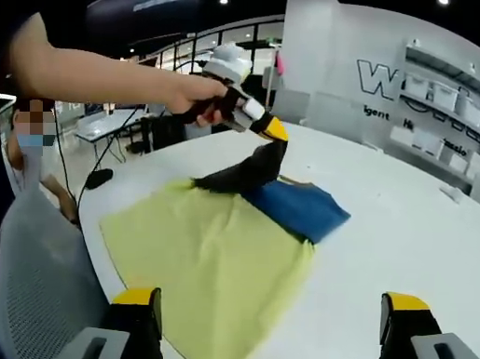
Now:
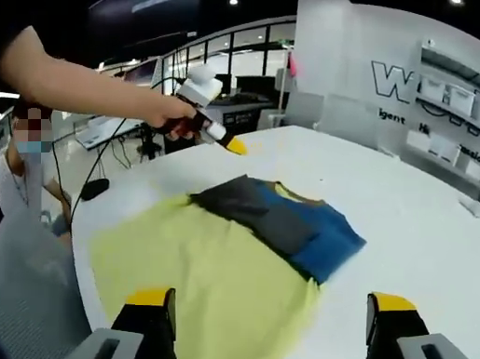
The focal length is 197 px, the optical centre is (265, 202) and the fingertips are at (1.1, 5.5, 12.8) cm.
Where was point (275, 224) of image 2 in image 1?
[272, 200]
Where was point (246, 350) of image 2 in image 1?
[255, 301]
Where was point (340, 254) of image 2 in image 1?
[329, 223]
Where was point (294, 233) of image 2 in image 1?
[289, 207]
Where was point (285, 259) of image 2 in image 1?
[283, 226]
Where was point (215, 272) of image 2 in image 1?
[224, 238]
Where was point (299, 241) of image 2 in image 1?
[294, 213]
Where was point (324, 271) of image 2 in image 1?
[317, 234]
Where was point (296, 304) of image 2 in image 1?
[294, 261]
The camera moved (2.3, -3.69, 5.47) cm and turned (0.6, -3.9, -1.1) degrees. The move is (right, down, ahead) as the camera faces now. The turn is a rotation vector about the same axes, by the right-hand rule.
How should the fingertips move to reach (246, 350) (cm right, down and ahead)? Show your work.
Same point in image 1: (255, 301)
Lens distortion: too large to triangulate
Depth: about 16.9 cm
Right of the camera: about -2.0 cm
Down from the camera: about 16.0 cm
From the fingertips = (right, down, depth) - fingertips = (-2.0, 16.0, 16.9) - (1.1, 5.5, 12.8) = (-3.1, 10.5, 4.1) cm
Is that point where the fingertips would close? no
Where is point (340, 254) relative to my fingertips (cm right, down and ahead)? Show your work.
Same point in image 1: (329, 223)
Lens distortion: too large to triangulate
Depth: about 29.1 cm
Right of the camera: about 12.0 cm
Down from the camera: about 8.3 cm
From the fingertips = (right, down, depth) - fingertips = (12.0, 8.3, 29.1) - (1.1, 5.5, 12.8) = (10.9, 2.8, 16.3) cm
Is that point where the fingertips would close? no
